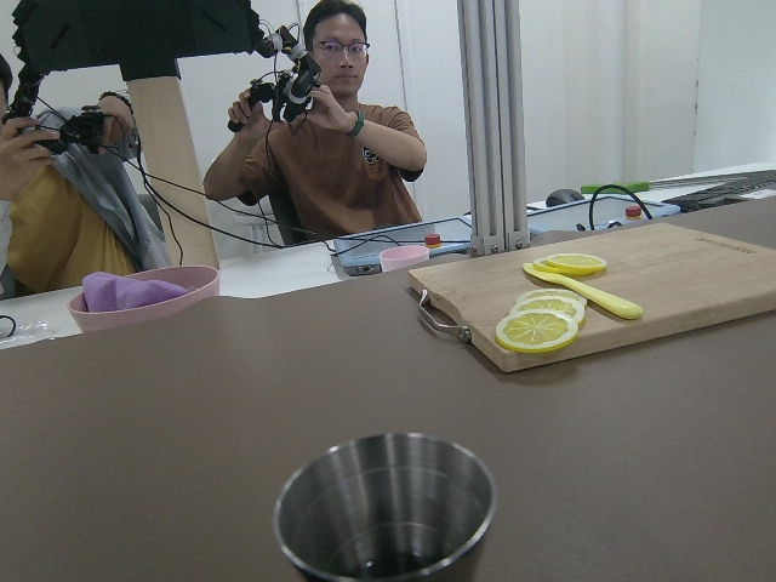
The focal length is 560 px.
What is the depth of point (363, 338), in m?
0.496
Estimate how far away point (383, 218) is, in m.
1.620
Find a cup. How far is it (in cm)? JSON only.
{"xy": [394, 508], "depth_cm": 24.1}
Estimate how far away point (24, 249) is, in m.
1.359
